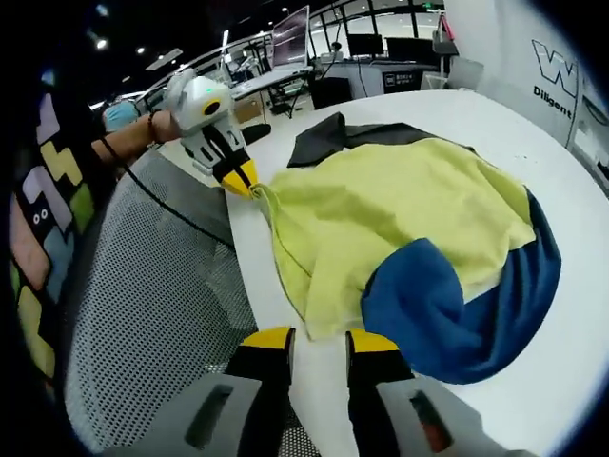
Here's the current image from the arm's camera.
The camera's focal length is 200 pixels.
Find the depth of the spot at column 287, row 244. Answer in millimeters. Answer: It's roughly 216 millimeters from the lens.
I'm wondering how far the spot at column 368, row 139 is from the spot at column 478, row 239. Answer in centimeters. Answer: I get 25.6 centimeters.
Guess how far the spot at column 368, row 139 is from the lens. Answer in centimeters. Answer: Roughly 32.2 centimeters.
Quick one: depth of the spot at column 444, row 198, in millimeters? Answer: Depth: 205 millimeters.
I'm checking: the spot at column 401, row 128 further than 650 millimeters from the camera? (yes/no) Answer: no
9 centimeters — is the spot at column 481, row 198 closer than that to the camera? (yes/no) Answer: no
